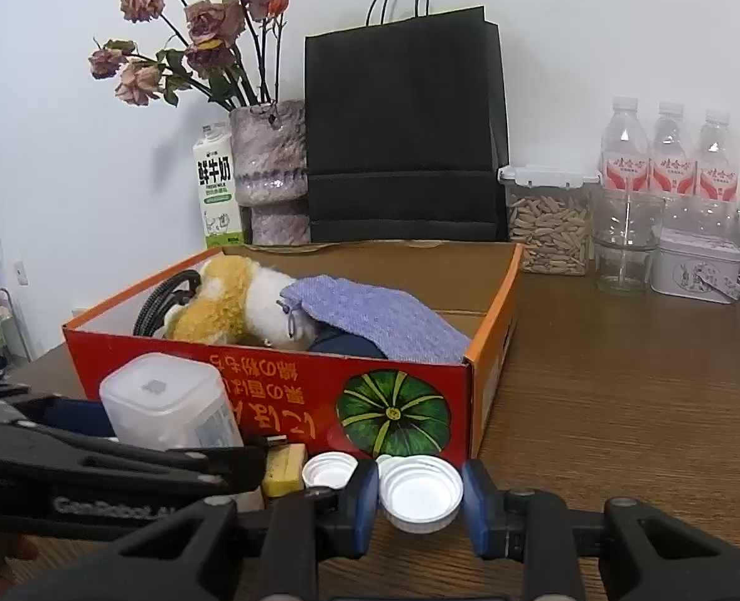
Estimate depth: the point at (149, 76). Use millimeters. Maybe 563 millimeters.
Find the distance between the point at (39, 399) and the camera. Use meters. Its depth is about 0.180 meters.
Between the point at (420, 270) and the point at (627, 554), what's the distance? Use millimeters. roughly 380 millimeters
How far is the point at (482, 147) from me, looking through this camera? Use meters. Around 0.503 meters.
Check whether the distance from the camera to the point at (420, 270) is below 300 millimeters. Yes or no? no
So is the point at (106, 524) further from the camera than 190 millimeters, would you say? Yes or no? no
